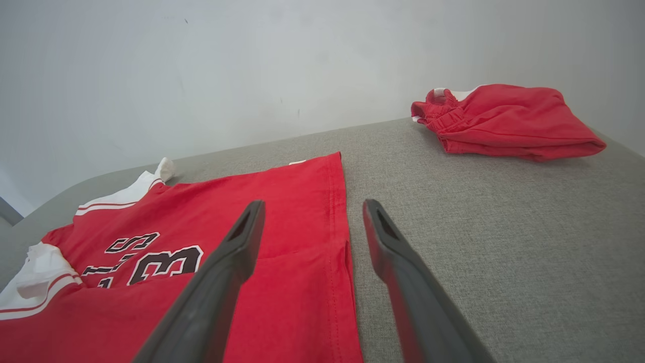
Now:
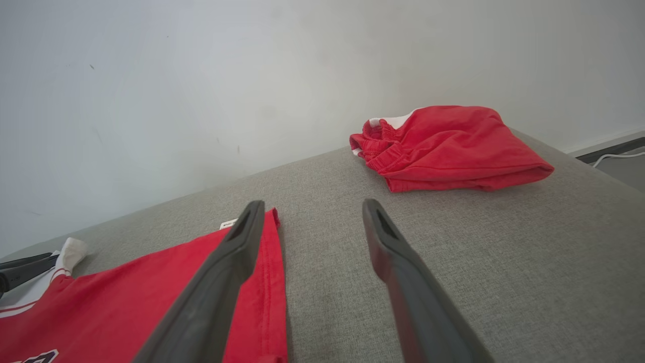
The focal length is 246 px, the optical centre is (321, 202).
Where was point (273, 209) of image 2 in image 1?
[339, 153]
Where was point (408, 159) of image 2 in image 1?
[468, 124]
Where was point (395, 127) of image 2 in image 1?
[458, 99]
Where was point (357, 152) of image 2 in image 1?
[416, 119]
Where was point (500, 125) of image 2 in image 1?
[561, 104]
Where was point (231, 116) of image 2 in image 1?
[299, 80]
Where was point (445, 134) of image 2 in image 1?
[506, 107]
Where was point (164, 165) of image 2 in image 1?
[233, 118]
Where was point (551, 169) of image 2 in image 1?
[603, 146]
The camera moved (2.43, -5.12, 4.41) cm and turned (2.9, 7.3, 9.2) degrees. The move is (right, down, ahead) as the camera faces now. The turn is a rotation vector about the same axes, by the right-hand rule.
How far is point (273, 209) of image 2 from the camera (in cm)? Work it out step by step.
In image 1: (339, 153)
Lens distortion: small
With the camera's turn undone = (339, 153) rotated by (-2.9, -7.3, -9.2) degrees = (301, 166)
Parallax in y = 166 - 209 = -43 px
Pixels from centre = 166 - 202 = -36 px
Depth = (focal length * move down - pixels from centre * move ahead) / parallax = (246 * (-5.12) - (-36) * 4.41) / (-43) = (-1259.52 - (-158.76)) / (-43) = -1100.76 / (-43) = 25.6 cm
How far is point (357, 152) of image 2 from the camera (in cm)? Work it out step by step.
In image 1: (416, 119)
Lens distortion: small
With the camera's turn undone = (416, 119) rotated by (-2.9, -7.3, -9.2) degrees = (368, 124)
Parallax in y = 124 - 152 = -28 px
Pixels from centre = 124 - 202 = -78 px
Depth = (focal length * move down - pixels from centre * move ahead) / parallax = (246 * (-5.12) - (-78) * 4.41) / (-28) = (-1259.52 - (-343.98)) / (-28) = -915.54 / (-28) = 32.7 cm
